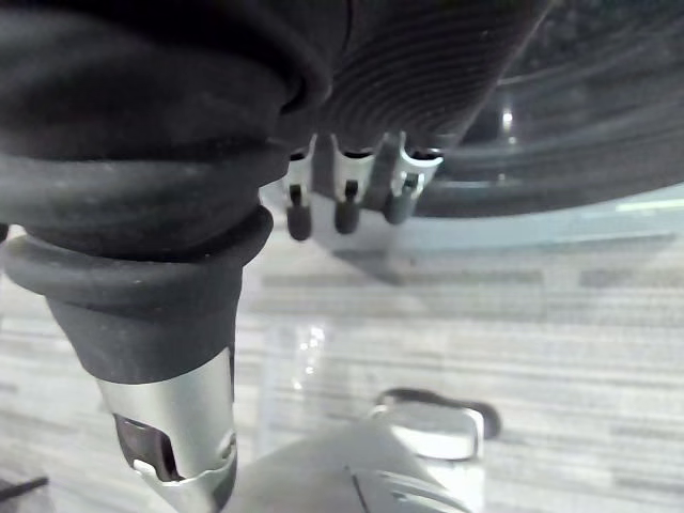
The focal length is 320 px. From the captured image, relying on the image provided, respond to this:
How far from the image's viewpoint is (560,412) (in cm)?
50.2

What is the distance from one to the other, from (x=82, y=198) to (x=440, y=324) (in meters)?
0.57

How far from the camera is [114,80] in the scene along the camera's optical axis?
0.168ft

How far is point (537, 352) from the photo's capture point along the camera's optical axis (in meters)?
0.52

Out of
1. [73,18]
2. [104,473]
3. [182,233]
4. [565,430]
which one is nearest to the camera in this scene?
[73,18]

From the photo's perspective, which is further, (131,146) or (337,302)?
(337,302)

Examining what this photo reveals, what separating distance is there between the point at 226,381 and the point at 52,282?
0.05 metres

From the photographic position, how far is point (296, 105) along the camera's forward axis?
7.7 cm

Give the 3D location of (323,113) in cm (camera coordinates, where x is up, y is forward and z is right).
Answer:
(5.4, 11.2, -0.3)

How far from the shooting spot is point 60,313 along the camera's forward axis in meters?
0.07

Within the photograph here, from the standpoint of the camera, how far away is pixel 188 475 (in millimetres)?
104

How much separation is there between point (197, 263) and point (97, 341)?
0.101ft

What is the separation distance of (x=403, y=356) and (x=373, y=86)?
539mm

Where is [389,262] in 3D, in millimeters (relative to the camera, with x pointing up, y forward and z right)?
(13, 606, 110)

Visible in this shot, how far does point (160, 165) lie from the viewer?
0.06m

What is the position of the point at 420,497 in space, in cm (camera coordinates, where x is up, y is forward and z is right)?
(-12.9, 18.3, 5.1)

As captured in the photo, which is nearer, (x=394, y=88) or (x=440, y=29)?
(x=440, y=29)

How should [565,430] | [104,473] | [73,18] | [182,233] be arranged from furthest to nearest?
1. [104,473]
2. [565,430]
3. [182,233]
4. [73,18]

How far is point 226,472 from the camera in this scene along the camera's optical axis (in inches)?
4.57

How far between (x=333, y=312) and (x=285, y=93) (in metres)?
0.58

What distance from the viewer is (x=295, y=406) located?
0.64 meters

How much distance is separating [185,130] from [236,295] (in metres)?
0.04
